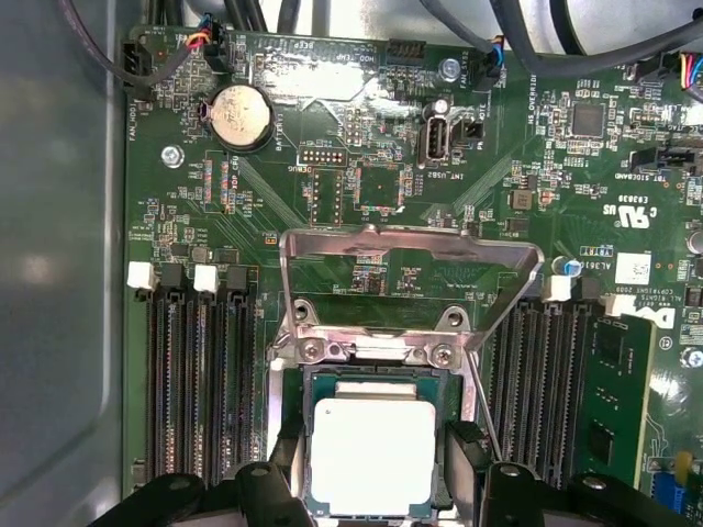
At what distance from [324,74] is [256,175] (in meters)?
0.04

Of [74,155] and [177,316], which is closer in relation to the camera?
[74,155]

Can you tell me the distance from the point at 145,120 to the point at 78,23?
0.129ft

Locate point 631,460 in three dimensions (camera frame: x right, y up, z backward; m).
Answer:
(0.088, -0.060, -0.135)

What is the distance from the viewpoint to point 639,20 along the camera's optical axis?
0.556 ft

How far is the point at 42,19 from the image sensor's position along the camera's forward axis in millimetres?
110

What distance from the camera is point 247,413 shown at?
0.521 ft

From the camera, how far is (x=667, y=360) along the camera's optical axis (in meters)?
0.17

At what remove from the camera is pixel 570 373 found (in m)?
0.16

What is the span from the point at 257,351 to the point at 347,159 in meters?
0.08

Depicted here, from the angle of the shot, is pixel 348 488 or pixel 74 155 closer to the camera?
pixel 74 155

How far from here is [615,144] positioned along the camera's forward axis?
159 mm

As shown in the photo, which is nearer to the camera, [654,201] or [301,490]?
[301,490]

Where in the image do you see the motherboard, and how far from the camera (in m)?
(363,154), 0.156 m

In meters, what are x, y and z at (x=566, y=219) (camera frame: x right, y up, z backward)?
(0.080, 0.019, -0.160)

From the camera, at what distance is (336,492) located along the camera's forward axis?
15.6 cm

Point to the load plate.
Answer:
(331, 234)

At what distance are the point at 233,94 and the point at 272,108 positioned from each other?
14mm

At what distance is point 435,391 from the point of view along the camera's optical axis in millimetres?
156
